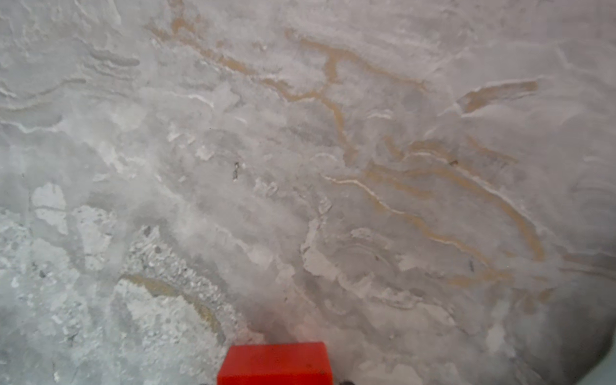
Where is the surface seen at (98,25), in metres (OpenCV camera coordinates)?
(-0.071, -0.052, 0.108)

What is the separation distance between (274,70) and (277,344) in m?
0.083

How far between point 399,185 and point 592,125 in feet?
0.202

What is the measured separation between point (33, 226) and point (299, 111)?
0.321ft

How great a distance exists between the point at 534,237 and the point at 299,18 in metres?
0.099

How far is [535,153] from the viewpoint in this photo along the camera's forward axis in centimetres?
11.0

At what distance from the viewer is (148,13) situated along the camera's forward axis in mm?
109

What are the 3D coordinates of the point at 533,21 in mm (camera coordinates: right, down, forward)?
(70, -49, 113)

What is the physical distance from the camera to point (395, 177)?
108 millimetres

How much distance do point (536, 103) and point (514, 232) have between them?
0.038 meters

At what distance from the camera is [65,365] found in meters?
0.101

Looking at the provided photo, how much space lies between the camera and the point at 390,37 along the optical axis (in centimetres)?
11.1

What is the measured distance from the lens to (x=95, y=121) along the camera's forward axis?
0.106 meters

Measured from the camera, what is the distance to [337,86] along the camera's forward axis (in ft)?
0.360

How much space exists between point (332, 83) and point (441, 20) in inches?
1.53

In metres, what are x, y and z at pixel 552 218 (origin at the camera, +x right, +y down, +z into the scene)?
(0.076, 0.008, 0.109)

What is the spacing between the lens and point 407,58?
0.364 ft

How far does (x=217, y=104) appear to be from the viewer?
10.8 centimetres
